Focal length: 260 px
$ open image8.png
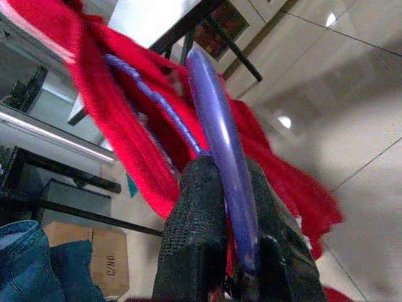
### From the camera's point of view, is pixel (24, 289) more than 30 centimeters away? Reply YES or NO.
YES

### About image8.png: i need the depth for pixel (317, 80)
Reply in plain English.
94.8 centimeters from the camera.

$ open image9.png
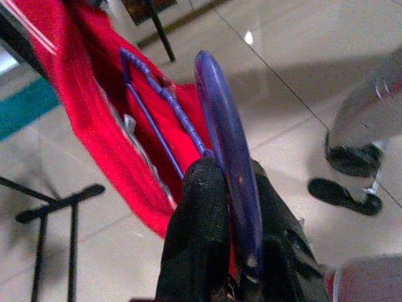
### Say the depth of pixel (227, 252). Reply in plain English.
I'd estimate 6.1 centimeters.

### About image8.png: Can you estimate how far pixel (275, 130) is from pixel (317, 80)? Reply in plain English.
That's roughly 23.3 centimeters.

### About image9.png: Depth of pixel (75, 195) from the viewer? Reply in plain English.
94.2 centimeters or so.

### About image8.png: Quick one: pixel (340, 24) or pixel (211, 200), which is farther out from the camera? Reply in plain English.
My answer is pixel (340, 24).

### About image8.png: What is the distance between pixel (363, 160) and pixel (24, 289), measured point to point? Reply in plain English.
They're about 91.1 centimeters apart.

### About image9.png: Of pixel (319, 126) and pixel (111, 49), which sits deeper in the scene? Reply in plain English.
Pixel (319, 126) is the farther one.

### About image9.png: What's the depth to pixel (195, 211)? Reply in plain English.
Its depth is about 6.5 centimeters.

